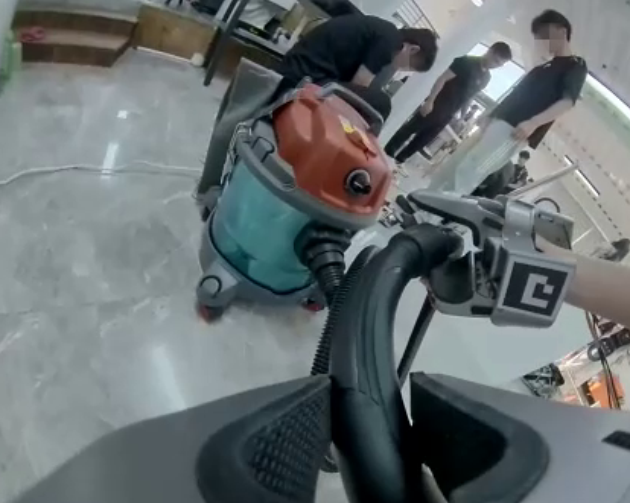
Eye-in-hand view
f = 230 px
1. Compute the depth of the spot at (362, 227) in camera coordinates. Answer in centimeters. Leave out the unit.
38.3
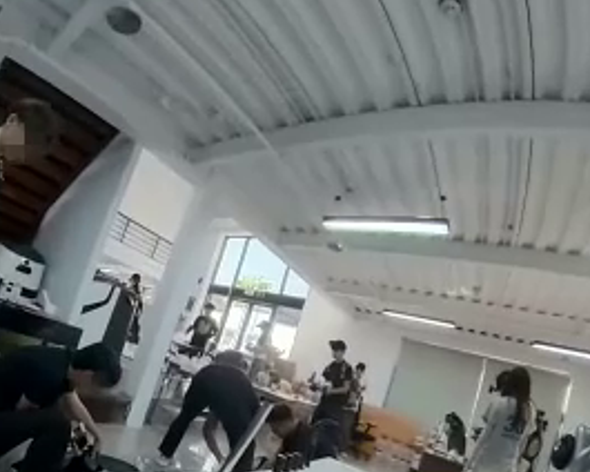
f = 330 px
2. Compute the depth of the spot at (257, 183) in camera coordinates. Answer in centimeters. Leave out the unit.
380.8
